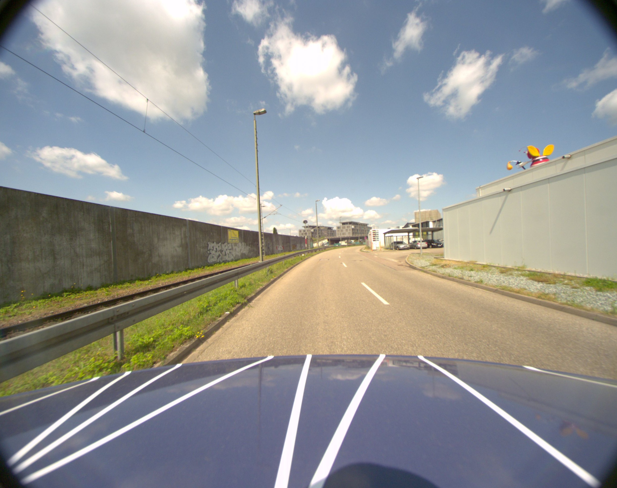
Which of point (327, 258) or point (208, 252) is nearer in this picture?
point (208, 252)

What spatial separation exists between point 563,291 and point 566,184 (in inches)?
137

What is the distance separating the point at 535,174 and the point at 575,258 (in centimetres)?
534

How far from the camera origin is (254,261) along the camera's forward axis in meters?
24.9

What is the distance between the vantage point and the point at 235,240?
86.4 ft

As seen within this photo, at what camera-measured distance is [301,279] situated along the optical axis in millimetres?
10145

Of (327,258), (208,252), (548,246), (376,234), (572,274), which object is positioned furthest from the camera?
(376,234)

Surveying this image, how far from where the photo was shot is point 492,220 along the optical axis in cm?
977

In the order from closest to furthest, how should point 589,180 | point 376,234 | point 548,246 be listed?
point 589,180 < point 548,246 < point 376,234

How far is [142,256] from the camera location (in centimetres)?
1287

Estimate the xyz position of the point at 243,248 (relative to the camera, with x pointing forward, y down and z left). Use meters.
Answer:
(28.80, 0.24, 8.84)

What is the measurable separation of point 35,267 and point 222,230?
1521cm

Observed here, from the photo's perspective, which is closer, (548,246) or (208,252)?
(548,246)

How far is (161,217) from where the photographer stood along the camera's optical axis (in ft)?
47.3

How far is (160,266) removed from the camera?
559 inches

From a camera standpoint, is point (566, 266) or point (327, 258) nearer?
point (566, 266)

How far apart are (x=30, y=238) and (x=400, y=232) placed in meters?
40.4

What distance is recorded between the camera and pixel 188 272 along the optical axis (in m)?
15.9

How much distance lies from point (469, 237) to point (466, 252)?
833 mm

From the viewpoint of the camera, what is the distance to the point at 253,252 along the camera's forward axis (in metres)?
31.9

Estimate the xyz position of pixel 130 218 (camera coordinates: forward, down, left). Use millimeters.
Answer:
(12148, -1545, 10074)

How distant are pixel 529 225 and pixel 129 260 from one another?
18570 mm

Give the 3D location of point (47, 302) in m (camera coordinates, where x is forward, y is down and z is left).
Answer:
(8.33, 2.14, 10.09)
